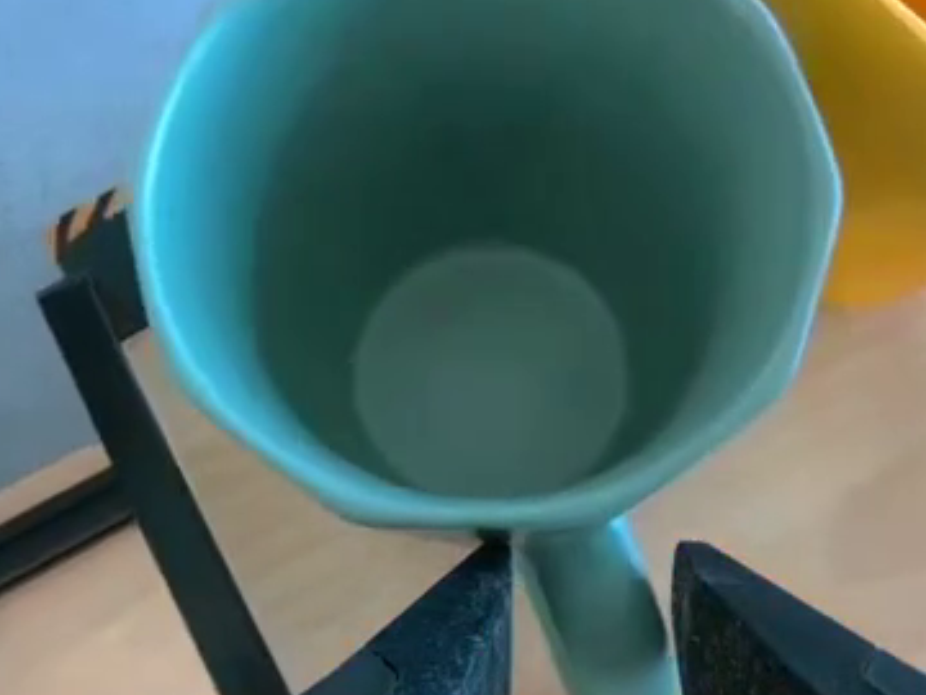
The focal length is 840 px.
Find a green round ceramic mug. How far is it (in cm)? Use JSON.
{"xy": [484, 225], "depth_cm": 15.1}
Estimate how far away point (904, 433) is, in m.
0.20
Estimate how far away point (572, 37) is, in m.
0.12
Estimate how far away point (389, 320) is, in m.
0.15
